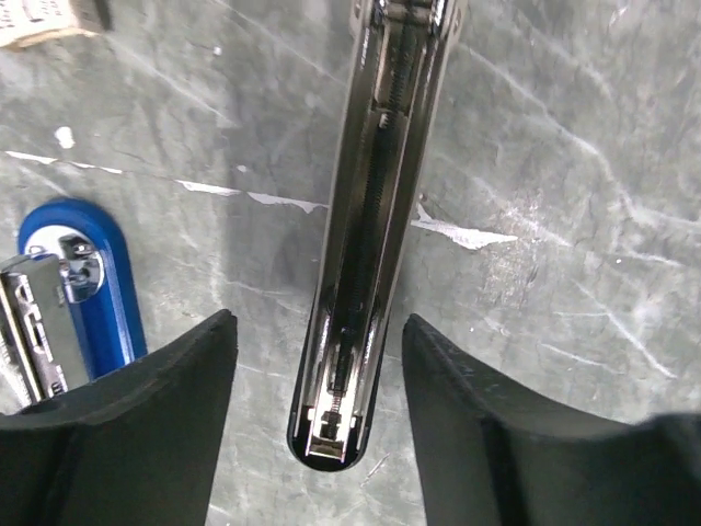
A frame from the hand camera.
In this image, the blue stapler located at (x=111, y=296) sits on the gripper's left.
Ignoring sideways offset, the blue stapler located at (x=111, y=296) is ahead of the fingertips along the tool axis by 16 mm.
